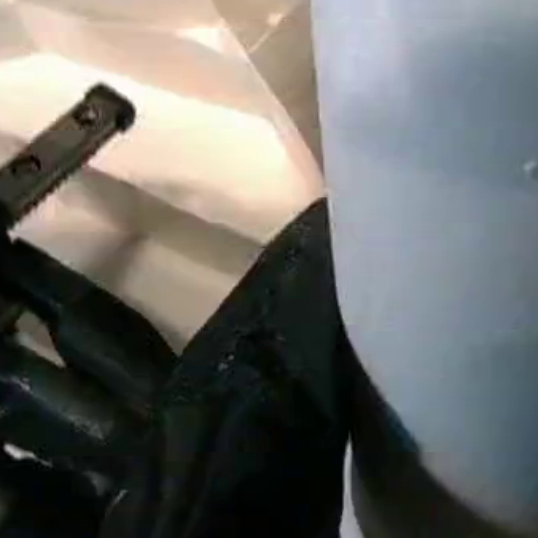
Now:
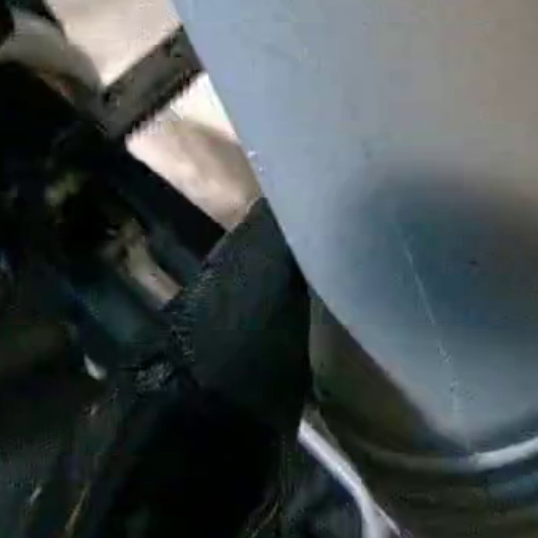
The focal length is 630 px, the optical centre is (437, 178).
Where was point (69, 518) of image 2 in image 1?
on the gripper
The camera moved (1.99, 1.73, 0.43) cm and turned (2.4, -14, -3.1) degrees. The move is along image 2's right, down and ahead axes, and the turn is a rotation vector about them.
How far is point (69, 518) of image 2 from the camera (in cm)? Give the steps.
Same point in image 1: it moves with the camera, so can't triangulate
Depth by eye ≈ 5.8 cm
